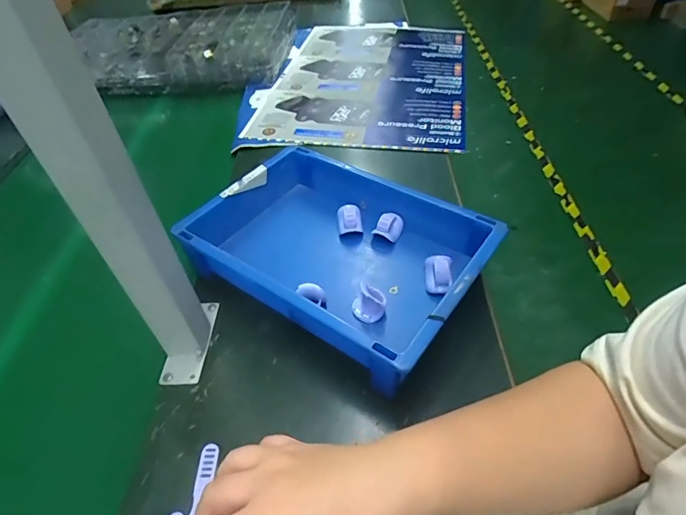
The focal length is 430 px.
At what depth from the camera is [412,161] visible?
0.705 metres

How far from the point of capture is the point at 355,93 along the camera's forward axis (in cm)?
83.9

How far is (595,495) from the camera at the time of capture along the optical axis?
0.989 feet

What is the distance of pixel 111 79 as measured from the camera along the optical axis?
91.4 centimetres

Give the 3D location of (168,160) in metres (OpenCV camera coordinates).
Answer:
(-0.437, -0.242, 1.076)

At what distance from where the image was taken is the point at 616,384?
0.303 meters

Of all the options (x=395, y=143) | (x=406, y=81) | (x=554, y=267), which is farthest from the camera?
(x=554, y=267)

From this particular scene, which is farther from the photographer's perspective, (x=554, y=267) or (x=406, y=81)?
(x=554, y=267)

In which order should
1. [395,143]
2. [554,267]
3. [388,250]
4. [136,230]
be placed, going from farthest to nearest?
[554,267], [395,143], [388,250], [136,230]

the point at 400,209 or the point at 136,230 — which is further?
the point at 400,209

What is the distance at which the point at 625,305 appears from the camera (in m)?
1.375

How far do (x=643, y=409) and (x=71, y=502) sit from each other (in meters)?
0.858

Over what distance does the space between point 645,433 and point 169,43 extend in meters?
1.079

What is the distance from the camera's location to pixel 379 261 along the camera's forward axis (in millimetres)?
499

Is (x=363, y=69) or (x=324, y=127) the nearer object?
(x=324, y=127)

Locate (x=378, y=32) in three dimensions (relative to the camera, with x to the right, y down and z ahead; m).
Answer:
(0.090, -0.570, 1.090)

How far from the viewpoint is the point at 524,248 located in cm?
154.9

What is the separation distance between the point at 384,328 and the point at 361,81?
2.030 feet

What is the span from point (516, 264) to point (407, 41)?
85.3 centimetres

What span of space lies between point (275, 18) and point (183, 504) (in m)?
1.026

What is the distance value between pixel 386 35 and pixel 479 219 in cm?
79.0

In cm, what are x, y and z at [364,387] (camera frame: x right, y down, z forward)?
(2.3, 13.3, 44.2)

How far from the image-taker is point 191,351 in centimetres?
42.7
